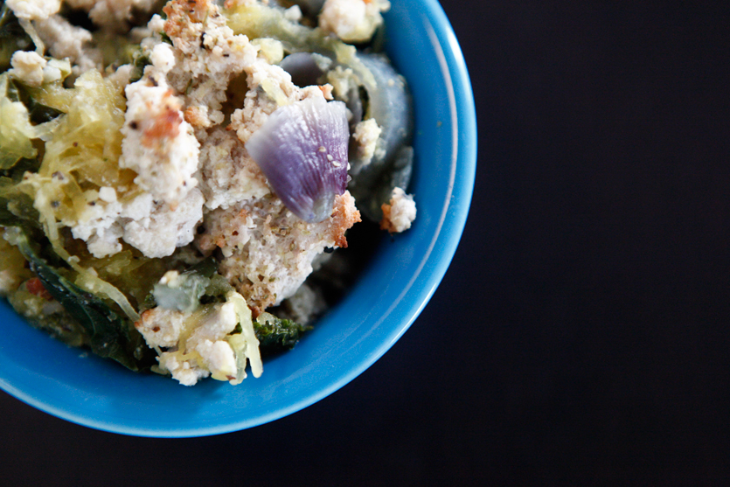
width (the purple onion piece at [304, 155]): 2 cm.
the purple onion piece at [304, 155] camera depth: 16 cm.
